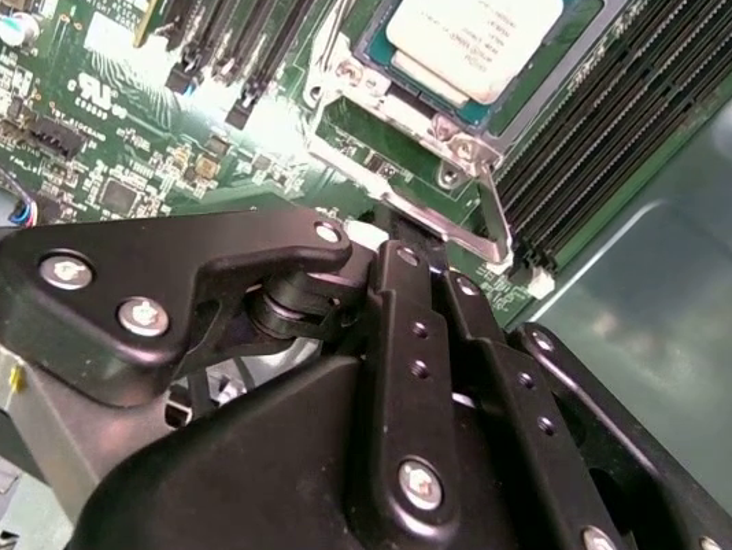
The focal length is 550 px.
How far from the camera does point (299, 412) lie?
0.250ft

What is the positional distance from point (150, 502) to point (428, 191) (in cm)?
16.4

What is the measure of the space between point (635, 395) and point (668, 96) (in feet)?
0.326

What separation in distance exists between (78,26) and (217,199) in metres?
0.072

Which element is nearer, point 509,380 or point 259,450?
point 259,450

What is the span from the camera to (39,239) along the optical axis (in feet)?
0.247

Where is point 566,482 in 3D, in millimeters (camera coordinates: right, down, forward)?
(29, 29, 78)

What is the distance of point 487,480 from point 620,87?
0.493 feet

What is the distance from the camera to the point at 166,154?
0.194 meters

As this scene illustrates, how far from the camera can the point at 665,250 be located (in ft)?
0.598

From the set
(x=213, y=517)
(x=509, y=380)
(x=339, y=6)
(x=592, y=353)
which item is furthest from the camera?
(x=592, y=353)

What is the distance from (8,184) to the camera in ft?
0.657

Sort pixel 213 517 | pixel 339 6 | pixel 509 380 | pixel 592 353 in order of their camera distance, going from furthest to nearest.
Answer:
1. pixel 592 353
2. pixel 339 6
3. pixel 509 380
4. pixel 213 517

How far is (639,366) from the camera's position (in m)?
0.170

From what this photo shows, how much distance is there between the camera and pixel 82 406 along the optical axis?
0.070 meters

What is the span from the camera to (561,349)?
0.412 ft

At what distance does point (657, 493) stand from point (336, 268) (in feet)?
0.238

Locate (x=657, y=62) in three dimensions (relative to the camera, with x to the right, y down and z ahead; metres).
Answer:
(0.095, -0.069, 0.175)

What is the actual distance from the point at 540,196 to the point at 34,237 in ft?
0.551

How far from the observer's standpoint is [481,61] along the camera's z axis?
16.9 centimetres

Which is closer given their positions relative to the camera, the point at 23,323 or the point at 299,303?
the point at 23,323

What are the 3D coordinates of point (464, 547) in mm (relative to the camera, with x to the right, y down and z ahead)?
(12, 34, 69)
